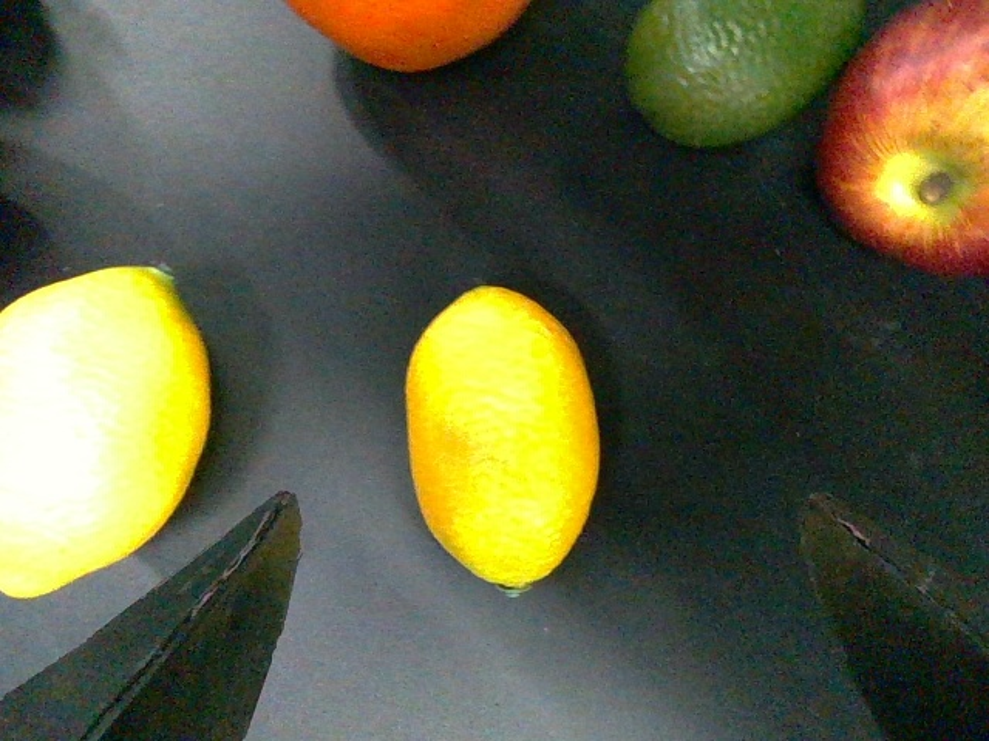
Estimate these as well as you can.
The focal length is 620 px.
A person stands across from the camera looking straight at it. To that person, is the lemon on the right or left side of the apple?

right

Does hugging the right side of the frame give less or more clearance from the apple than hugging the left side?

less

